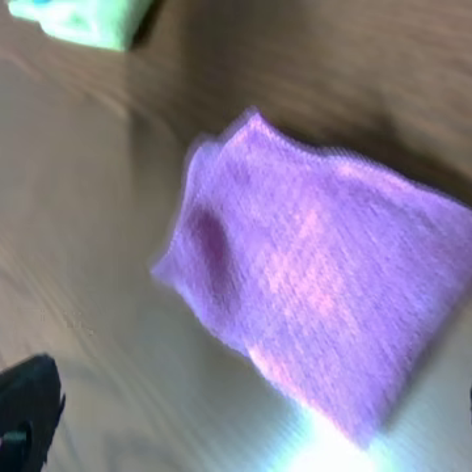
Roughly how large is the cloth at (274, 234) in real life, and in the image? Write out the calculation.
Actual size ~ 14.6 cm
Edge pixels: (187, 176), (430, 337)
Size in pixels = sqrt((430 - 187)**2 + (337 - 176)**2) = 291 px
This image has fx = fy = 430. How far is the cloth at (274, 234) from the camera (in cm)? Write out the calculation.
Depth = focal length * actual size / size in pixels = 430 * 14.6 / 291 = 21.6 cm
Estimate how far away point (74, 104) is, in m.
0.402
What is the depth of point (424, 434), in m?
0.205
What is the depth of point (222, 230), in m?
0.224
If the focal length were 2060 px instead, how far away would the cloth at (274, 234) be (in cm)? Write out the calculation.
Depth = focal length * actual size / size in pixels = 2060 * 14.6 / 291 = 103.4 cm
